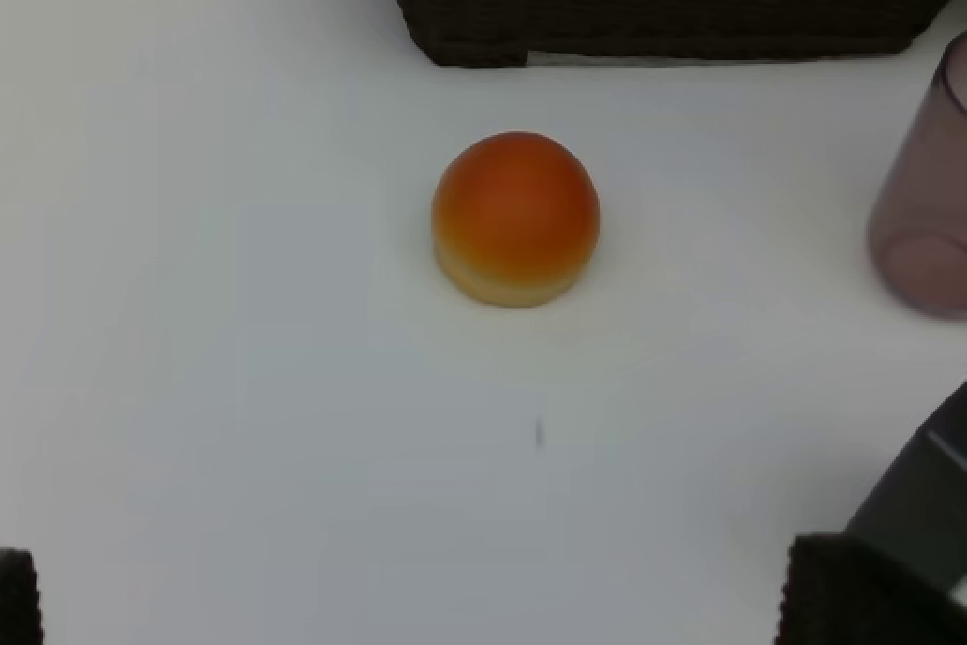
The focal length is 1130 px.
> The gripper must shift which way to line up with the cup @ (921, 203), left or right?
right
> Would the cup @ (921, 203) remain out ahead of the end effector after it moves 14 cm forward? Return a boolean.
true
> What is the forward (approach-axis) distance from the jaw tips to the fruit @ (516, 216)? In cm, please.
approximately 30.0 cm
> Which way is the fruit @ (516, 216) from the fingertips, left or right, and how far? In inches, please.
right by 2.0 in
